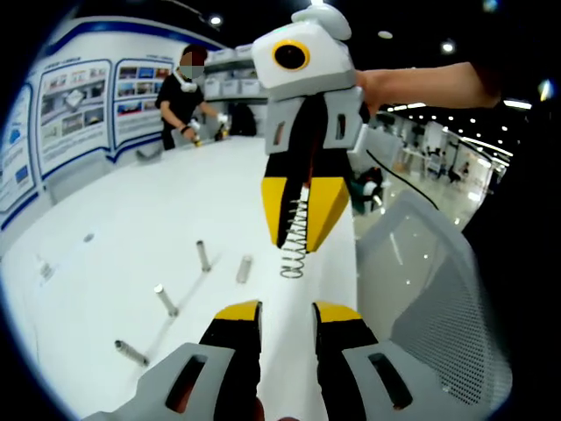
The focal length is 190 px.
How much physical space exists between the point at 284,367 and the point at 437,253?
25.0 cm

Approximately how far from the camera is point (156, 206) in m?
0.428

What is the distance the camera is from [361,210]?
103.2 centimetres

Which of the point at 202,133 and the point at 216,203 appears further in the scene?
the point at 202,133

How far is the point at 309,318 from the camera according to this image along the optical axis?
0.724 feet

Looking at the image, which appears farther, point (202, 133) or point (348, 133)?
point (202, 133)

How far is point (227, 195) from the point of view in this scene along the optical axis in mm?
519

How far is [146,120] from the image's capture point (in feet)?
5.436

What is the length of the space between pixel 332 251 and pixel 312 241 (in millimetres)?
257

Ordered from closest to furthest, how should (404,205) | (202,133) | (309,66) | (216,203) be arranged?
(309,66), (404,205), (216,203), (202,133)

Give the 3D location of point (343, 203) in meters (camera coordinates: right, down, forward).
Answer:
(0.037, -0.007, 0.111)

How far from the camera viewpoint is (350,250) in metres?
0.352

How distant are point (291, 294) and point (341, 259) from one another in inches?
4.97

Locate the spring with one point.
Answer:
(294, 260)

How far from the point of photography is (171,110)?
105.2cm

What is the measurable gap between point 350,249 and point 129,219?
53.4cm

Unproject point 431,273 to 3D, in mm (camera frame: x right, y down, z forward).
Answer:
(206, 81, 188)

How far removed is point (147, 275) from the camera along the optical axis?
0.781 ft
